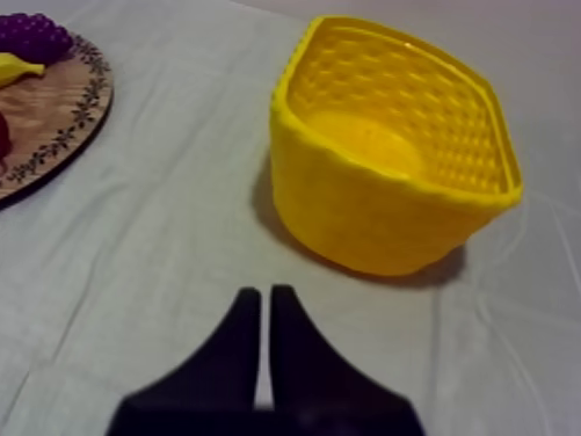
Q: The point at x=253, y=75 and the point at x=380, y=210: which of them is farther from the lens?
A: point at x=253, y=75
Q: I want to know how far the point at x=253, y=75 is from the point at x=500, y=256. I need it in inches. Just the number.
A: 12.4
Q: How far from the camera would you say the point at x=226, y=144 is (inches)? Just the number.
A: 15.4
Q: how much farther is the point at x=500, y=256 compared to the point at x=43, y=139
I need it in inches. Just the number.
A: 2.1
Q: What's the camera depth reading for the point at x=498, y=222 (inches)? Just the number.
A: 16.4
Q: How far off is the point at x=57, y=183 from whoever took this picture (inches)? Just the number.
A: 12.5
